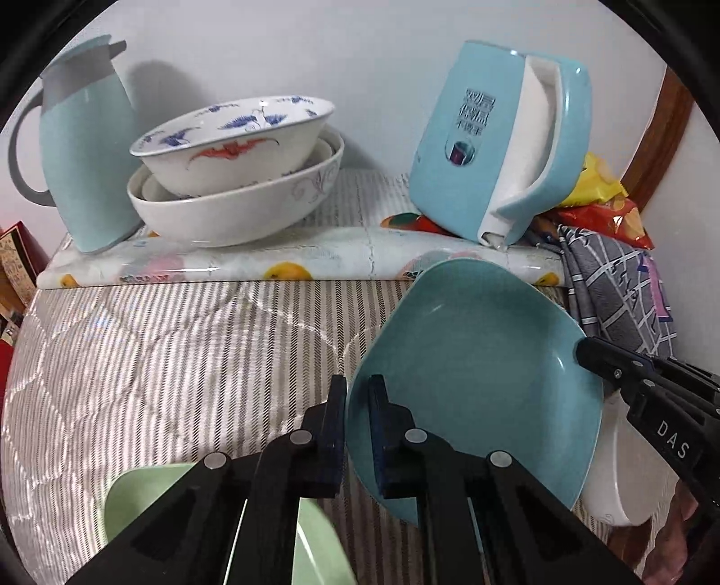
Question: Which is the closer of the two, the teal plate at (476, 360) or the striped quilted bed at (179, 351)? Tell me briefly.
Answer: The teal plate.

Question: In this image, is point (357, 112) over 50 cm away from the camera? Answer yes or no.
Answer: no

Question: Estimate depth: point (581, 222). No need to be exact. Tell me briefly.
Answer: About 27 cm from the camera.

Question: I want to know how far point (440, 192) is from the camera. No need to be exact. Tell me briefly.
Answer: Its depth is about 24 cm.

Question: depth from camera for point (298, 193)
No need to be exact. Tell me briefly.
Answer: Roughly 17 cm from the viewpoint.

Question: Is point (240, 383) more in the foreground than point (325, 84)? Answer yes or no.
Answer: yes

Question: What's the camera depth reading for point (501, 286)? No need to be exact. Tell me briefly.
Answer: Around 15 cm.

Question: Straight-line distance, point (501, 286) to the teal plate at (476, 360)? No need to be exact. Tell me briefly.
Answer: Somewhere around 5 cm.

